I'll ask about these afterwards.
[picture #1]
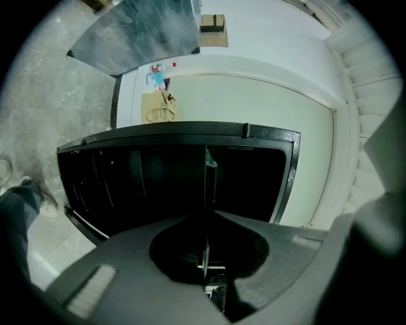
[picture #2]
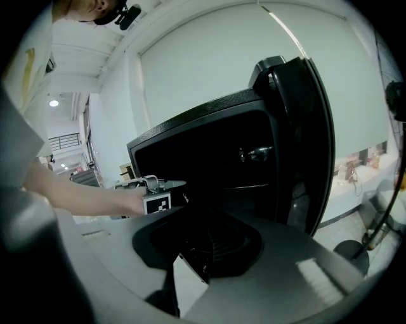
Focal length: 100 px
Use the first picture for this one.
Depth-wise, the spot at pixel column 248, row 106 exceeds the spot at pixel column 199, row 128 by 556 mm.
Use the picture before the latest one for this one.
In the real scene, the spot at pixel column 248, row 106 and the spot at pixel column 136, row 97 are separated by 880 mm, point to point.
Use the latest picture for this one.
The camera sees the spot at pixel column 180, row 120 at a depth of 154 mm.
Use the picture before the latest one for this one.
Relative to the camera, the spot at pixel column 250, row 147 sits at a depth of 132 mm.
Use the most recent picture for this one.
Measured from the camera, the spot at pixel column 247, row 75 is 554 mm away.
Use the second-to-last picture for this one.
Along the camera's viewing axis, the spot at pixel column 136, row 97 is 545 mm out.
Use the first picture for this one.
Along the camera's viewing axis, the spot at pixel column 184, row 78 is 683 mm out.
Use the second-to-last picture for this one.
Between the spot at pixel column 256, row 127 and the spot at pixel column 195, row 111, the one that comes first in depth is the spot at pixel column 256, row 127.
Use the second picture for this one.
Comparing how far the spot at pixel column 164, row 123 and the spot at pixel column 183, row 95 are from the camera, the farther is the spot at pixel column 183, row 95.
